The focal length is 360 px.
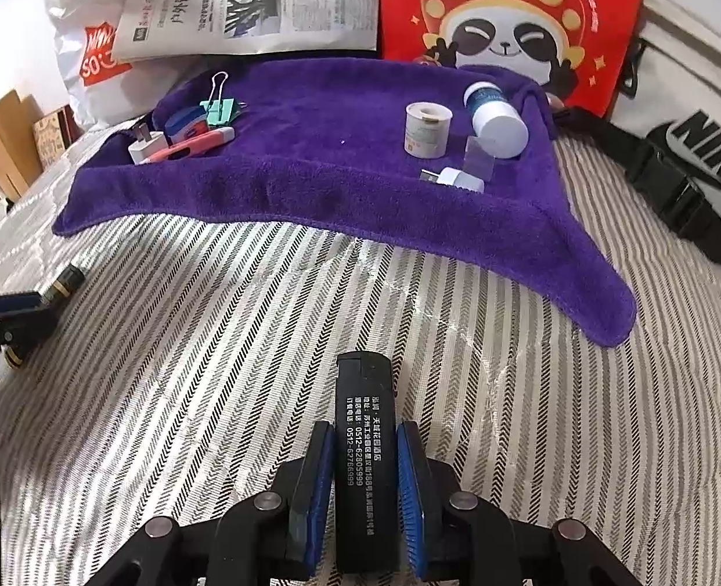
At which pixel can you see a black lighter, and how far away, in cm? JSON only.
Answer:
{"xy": [365, 388], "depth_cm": 12.3}

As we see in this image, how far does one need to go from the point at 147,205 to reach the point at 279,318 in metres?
0.141

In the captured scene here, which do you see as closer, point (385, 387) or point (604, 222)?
point (385, 387)

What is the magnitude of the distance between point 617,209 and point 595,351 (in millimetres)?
138

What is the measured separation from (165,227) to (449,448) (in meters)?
0.203

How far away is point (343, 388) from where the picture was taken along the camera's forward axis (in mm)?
124

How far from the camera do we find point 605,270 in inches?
5.21

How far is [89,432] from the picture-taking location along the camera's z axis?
0.399 feet

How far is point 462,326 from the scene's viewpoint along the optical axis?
0.488 ft

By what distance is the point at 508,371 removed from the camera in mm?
135

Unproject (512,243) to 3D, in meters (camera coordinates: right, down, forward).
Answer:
(0.067, -0.024, 0.149)

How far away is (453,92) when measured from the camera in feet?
0.900

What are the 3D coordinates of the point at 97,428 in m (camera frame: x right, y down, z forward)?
(-0.123, 0.057, 0.124)

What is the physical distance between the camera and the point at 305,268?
17.3 cm

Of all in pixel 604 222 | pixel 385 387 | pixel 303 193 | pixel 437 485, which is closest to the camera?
pixel 437 485

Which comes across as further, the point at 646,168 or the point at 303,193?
the point at 646,168

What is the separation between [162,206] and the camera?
0.205 meters

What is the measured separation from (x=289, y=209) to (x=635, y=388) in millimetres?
192
